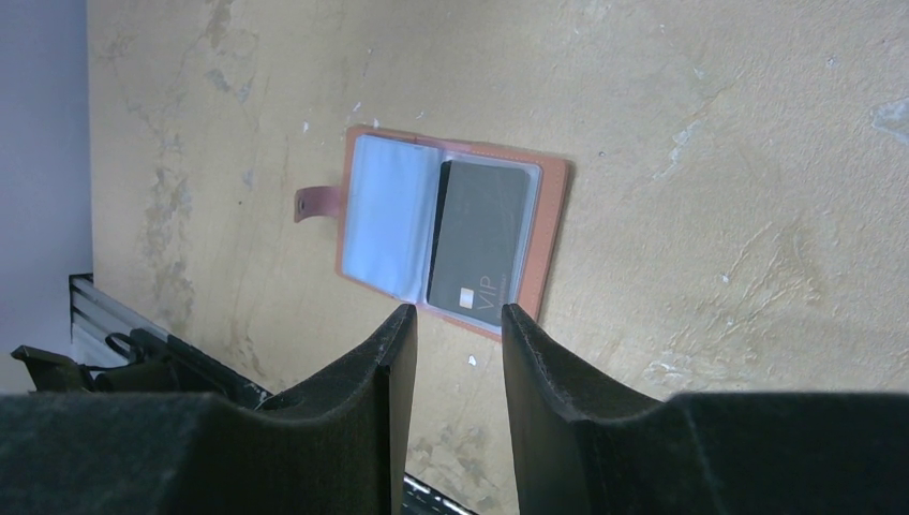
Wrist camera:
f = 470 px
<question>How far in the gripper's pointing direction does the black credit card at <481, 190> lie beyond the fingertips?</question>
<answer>approximately 11.1 centimetres</answer>
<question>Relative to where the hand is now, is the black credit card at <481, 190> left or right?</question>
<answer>right</answer>
